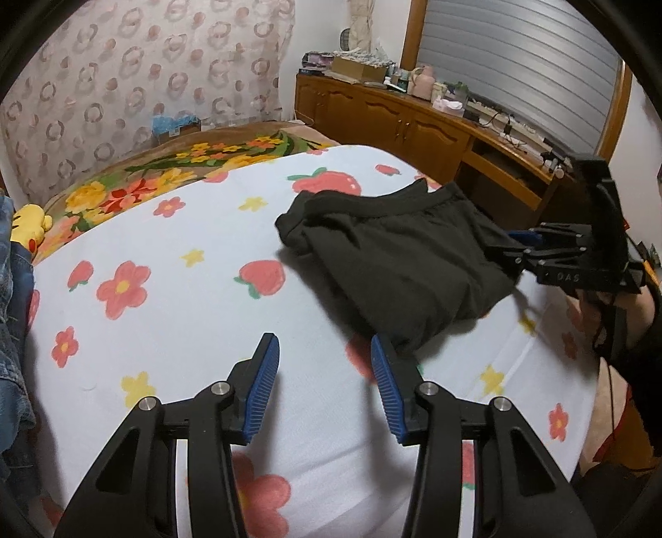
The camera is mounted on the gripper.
what depth is pixel (x=290, y=397) at
(in metres) Digits only.
0.125

What distance separates pixel (x=216, y=281) from the camera, in metres? Digits only.
0.166

Pixel (x=145, y=127) is further than pixel (x=376, y=467) by how much, in metres? Digits only.
1.069

